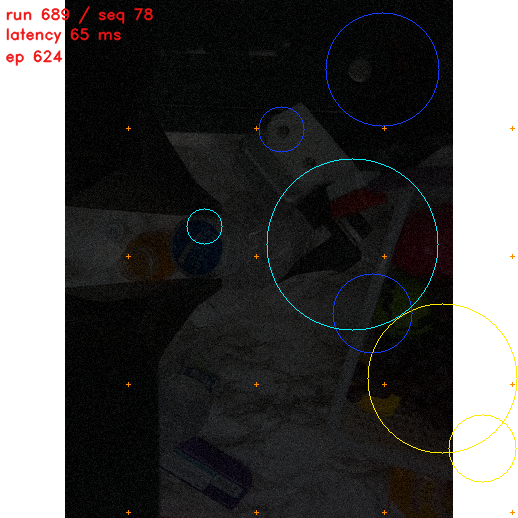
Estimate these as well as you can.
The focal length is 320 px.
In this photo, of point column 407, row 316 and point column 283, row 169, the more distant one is point column 407, row 316.
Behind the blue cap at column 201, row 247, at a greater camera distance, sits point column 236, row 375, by 347 mm.
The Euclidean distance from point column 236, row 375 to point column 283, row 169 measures 397 mm.
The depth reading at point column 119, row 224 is 442 mm.
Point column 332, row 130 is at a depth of 430 mm.
